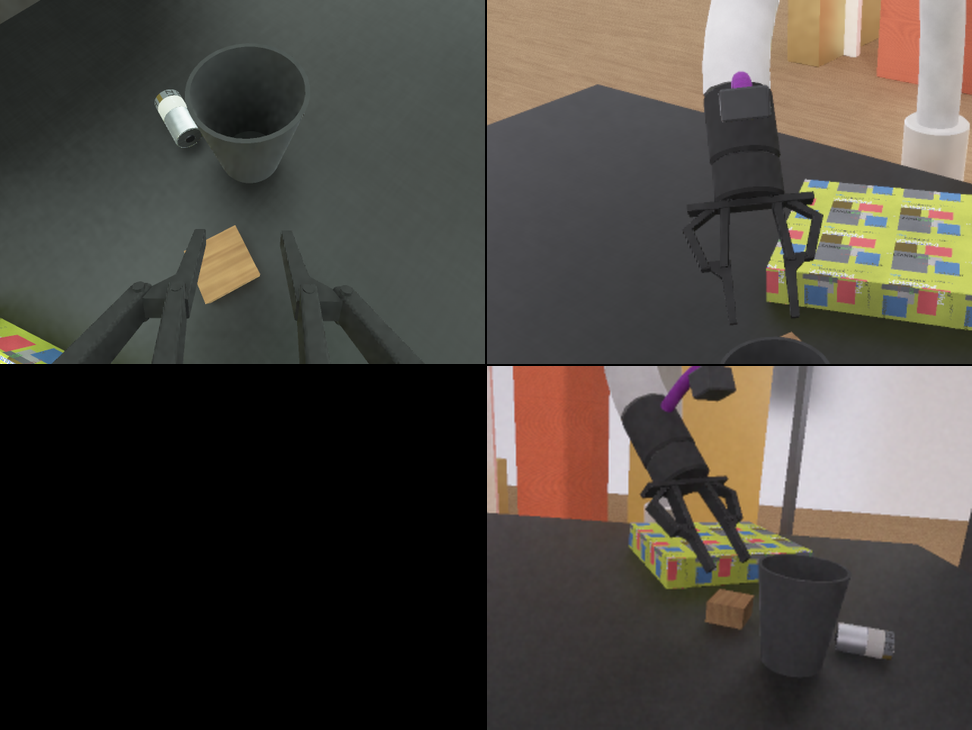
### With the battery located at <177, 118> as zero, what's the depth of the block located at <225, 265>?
-0.045 m

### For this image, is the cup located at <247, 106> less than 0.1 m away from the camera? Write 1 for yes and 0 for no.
0

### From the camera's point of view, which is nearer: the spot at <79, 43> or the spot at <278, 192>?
the spot at <278, 192>

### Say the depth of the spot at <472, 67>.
0.273 m

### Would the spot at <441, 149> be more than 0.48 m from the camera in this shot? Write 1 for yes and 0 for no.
0

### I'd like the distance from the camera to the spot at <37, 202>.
0.239 m

